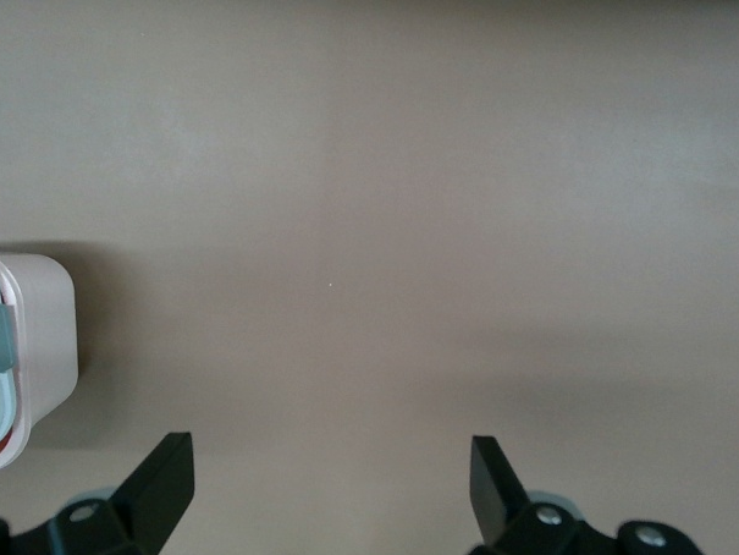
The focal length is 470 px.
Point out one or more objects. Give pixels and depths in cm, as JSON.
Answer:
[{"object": "box", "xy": [42, 335], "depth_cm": 51.2}]

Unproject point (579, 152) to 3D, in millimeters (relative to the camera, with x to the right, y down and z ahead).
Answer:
(259, -154, 579)

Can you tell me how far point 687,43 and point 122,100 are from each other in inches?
26.98

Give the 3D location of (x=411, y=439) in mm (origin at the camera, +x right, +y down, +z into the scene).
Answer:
(55, 214, 625)

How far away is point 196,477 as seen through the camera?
2.064ft

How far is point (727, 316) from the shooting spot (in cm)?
60.7

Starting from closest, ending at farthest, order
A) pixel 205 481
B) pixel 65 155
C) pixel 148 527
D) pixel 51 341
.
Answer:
1. pixel 148 527
2. pixel 51 341
3. pixel 65 155
4. pixel 205 481

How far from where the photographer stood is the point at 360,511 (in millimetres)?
637

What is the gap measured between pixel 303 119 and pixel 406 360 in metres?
0.327

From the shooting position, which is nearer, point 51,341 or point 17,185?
point 51,341

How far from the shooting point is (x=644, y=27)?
1.841 feet

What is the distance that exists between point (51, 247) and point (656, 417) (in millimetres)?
813

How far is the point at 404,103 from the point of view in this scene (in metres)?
0.570

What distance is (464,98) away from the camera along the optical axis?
57.0 centimetres

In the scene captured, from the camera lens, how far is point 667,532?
0.105m

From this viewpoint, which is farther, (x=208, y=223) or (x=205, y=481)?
(x=205, y=481)

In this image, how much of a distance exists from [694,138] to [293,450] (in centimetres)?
64.4

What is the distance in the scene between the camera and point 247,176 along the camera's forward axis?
0.580m
